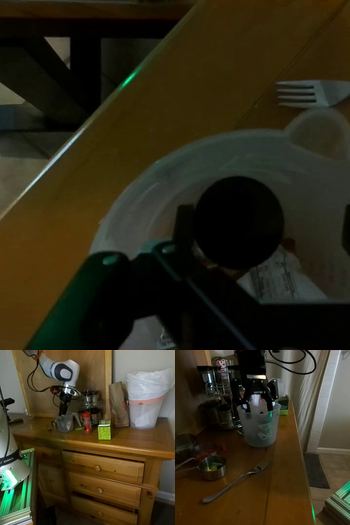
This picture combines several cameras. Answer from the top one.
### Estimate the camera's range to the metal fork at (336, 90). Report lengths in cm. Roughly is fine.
Roughly 27 centimeters

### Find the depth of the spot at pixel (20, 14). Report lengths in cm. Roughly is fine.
Roughly 38 centimeters

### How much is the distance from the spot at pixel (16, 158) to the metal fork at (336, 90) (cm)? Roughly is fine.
Roughly 109 centimeters

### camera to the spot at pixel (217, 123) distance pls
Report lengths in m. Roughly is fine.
Roughly 0.27 meters

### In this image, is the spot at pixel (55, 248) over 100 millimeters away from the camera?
Yes

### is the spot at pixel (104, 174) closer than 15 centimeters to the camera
No

